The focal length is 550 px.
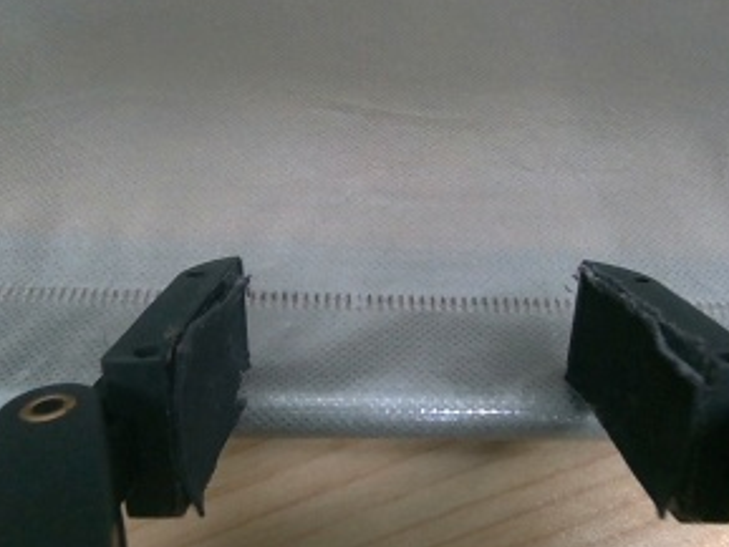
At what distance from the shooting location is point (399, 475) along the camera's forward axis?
0.106 meters

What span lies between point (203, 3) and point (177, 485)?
0.485 feet

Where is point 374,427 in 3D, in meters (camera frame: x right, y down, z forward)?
(0.002, 0.031, 0.109)

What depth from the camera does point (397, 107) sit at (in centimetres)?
14.8

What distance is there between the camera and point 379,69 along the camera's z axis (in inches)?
6.15

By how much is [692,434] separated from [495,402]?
0.151 feet

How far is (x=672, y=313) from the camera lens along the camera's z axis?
0.076 m

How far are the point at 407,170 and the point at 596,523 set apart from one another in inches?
3.35

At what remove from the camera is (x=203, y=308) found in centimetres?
8.0

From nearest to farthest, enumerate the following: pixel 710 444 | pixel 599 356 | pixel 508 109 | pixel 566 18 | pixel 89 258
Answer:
pixel 710 444 → pixel 599 356 → pixel 89 258 → pixel 508 109 → pixel 566 18

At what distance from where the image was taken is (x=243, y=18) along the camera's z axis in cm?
16.3

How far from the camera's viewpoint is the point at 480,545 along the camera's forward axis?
0.101 metres

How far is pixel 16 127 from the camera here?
137mm

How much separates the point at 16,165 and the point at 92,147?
1.7 centimetres

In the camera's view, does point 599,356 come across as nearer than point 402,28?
Yes

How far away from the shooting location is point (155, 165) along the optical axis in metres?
0.131

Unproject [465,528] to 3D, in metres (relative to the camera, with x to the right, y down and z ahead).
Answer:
(0.019, 0.047, 0.102)

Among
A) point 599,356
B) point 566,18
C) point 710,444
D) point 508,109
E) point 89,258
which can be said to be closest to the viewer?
point 710,444

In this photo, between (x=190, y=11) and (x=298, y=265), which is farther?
(x=190, y=11)

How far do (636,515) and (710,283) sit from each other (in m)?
0.050

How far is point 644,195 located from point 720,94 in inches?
2.10

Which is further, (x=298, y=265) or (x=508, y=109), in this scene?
(x=508, y=109)

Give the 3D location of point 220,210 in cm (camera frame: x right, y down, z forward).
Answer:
(-3.3, -1.4, 12.3)
